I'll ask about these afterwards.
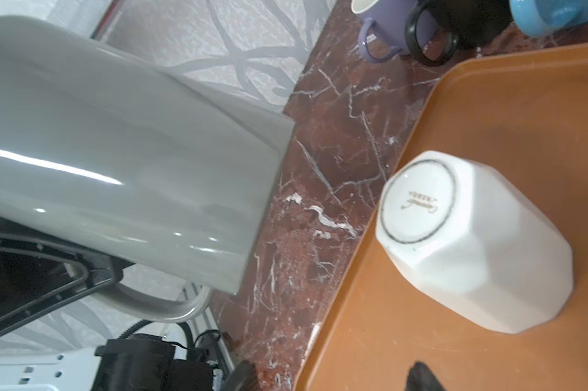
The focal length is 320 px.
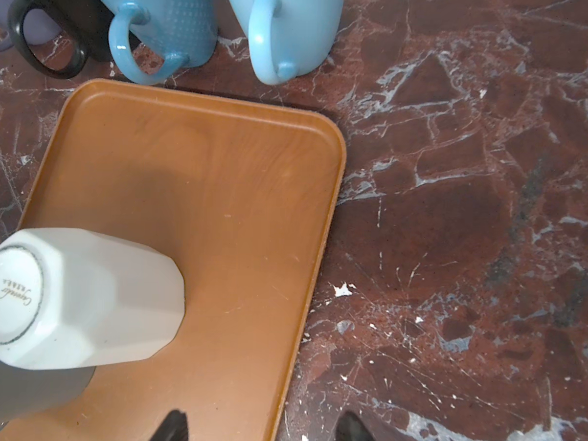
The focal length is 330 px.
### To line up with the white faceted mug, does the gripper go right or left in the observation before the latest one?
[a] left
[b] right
[b]

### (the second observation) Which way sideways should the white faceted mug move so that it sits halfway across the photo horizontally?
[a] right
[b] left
[a]

